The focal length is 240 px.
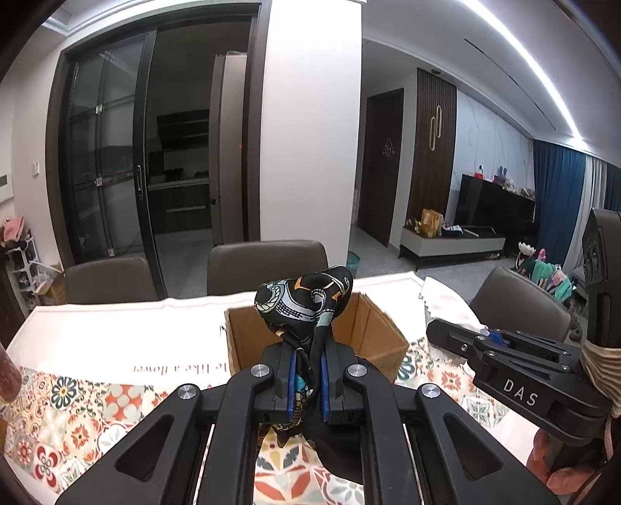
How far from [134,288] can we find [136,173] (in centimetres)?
97.7

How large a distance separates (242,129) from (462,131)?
2731mm

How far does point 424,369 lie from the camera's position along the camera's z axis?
42.2 cm

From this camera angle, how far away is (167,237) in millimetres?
3001

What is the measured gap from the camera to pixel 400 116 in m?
2.348

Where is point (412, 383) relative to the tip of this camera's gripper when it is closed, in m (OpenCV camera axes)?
(0.204, 0.197, 0.261)

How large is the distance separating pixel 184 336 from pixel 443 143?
300.3 cm

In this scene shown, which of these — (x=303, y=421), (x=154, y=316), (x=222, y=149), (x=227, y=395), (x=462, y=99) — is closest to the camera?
(x=227, y=395)

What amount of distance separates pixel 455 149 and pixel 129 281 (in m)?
3.321

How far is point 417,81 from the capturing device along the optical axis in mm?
1849

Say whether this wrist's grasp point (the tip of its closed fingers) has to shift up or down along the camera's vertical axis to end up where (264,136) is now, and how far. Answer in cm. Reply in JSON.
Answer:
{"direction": "up", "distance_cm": 74.3}

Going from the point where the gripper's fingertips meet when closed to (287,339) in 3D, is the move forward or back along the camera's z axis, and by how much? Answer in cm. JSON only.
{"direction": "back", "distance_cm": 3.7}

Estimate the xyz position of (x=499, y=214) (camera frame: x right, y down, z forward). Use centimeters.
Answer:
(299.8, -78.1, 278.0)

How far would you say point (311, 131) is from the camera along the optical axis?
1.229m

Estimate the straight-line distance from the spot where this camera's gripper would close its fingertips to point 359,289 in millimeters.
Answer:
596

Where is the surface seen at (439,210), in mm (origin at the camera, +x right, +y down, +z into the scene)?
(1656, -675, 2616)

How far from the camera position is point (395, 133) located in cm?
253.2

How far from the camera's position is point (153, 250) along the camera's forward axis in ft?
4.432

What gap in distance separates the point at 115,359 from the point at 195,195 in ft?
9.969

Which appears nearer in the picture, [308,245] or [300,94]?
[308,245]

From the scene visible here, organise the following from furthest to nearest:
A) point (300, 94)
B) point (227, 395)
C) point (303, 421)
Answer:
point (300, 94) > point (303, 421) > point (227, 395)

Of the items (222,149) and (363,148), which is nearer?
(222,149)

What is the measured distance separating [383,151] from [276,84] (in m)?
2.282

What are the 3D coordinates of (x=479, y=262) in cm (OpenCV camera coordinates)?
(245.5, -3.2, 278.6)

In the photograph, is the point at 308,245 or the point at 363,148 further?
the point at 363,148

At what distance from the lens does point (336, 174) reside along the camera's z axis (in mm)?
1384

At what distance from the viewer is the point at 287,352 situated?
89 millimetres
